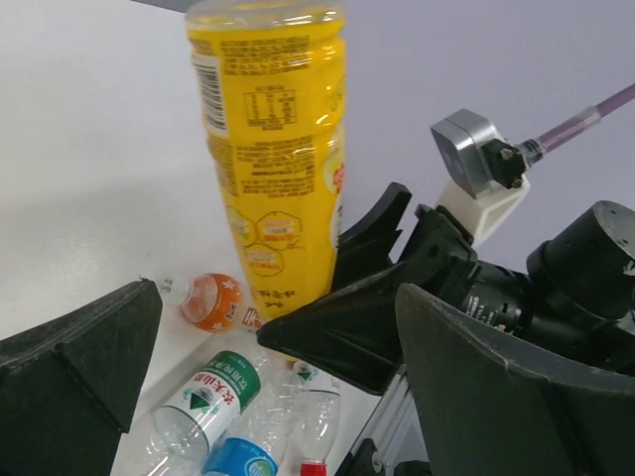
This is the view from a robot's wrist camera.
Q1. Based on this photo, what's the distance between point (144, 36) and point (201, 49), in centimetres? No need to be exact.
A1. 45cm

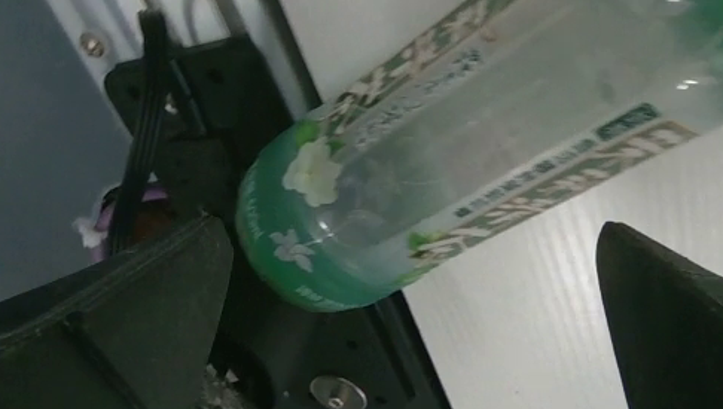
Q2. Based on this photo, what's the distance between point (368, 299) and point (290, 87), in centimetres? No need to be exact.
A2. 9cm

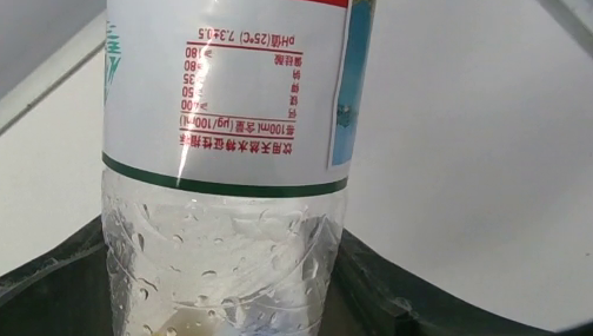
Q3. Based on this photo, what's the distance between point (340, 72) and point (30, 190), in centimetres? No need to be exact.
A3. 33cm

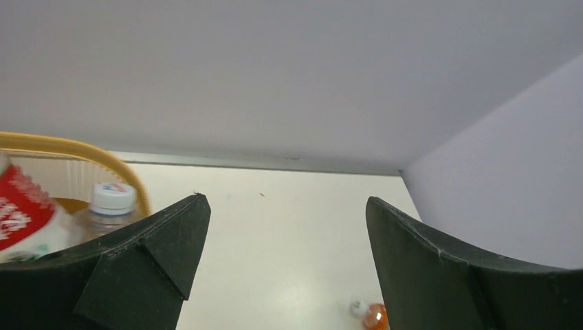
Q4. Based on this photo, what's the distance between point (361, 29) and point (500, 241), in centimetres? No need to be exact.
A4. 72cm

